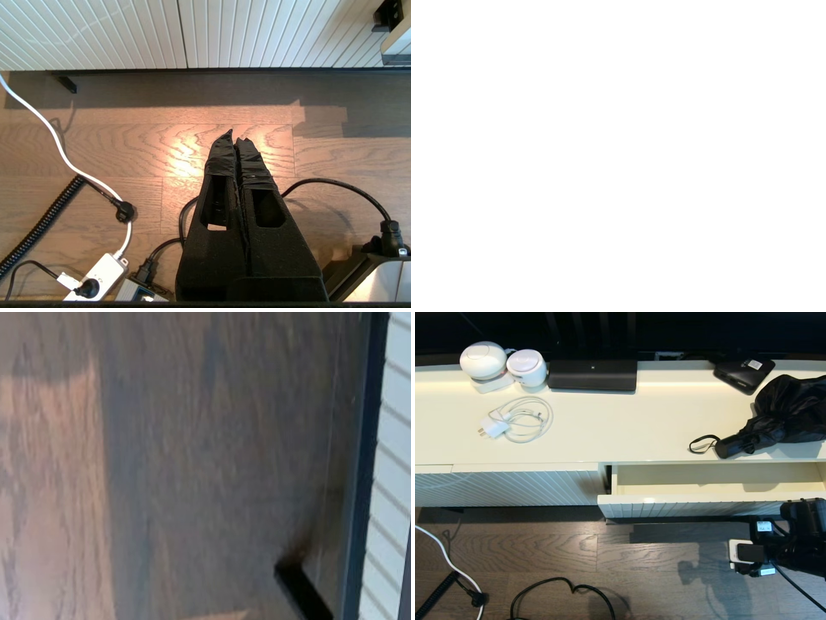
### depth of point column 90, row 480
Use inches. No need to be exact. Digits only.
17

### how far away is point column 242, row 406 from the camera in this shot
Use inches. No need to be exact. Digits only.
17

### Tell me which of point column 170, row 477 and point column 356, row 569 sits nearer to the lens.
point column 356, row 569

### What's the distance from my viewpoint to point column 27, row 490 (inches)? No need to be exact. Digits only.
17

### From the camera, how far is point column 145, row 381 (inches)? No need to be exact. Digits only.
16

### How far is point column 37, row 523 from where the picture was taken (inches)? No need to be exact. Digits only.
17

### Kindly provide the distance between point column 170, row 477 and point column 90, row 480. Use inches. No need to be exact. Digits only.
2

